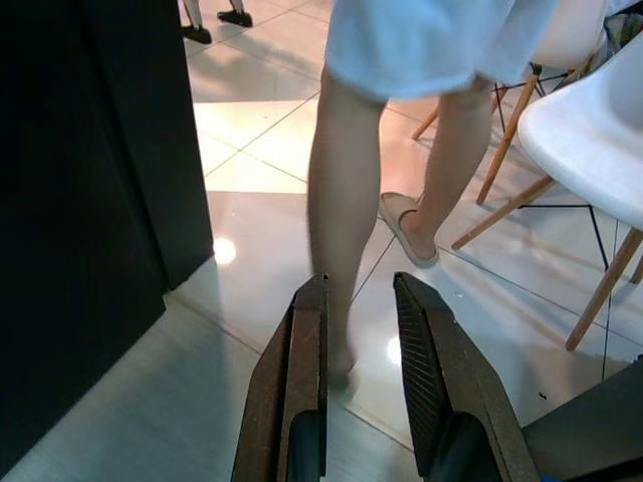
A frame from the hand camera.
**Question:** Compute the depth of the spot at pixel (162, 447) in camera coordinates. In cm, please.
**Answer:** 67.9

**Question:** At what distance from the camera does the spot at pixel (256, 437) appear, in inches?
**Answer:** 2.6

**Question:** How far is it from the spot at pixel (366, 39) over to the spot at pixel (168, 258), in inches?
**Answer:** 22.9

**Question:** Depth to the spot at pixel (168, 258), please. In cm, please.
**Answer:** 81.5

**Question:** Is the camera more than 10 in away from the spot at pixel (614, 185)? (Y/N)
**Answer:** Y

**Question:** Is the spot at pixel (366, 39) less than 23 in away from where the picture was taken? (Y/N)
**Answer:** Y

